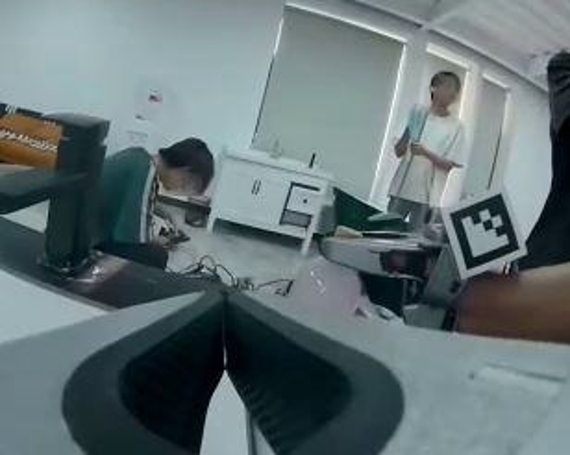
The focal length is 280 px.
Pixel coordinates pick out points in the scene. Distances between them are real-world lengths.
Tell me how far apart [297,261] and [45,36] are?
3922 millimetres

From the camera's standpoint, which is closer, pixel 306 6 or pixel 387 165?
pixel 306 6

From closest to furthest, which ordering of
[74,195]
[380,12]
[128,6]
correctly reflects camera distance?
[74,195] → [128,6] → [380,12]

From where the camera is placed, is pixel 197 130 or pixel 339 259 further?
pixel 197 130

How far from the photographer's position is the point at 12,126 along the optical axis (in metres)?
2.054

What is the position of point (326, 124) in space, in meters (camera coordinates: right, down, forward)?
(0.513, -1.164, 3.110)

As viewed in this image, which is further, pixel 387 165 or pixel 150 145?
pixel 387 165

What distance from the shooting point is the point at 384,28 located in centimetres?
281.8

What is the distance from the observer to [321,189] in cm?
266.8

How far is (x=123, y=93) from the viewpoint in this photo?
8.209 feet

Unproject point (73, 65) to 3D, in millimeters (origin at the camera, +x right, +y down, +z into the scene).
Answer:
(-2431, -1798, 2253)

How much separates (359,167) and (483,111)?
208.3cm

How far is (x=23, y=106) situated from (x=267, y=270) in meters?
3.504

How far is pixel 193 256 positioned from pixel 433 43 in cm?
370.1

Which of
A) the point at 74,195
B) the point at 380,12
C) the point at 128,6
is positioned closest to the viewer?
the point at 74,195

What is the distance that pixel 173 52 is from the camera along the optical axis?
2.466 m

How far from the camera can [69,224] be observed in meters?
0.251

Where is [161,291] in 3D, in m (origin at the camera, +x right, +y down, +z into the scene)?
(-0.148, 0.085, 0.329)

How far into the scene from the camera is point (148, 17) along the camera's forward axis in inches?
89.02

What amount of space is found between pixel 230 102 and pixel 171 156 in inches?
74.74

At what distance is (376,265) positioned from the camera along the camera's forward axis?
281mm

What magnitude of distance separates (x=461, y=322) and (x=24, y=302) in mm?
430

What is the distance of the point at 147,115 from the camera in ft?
7.808
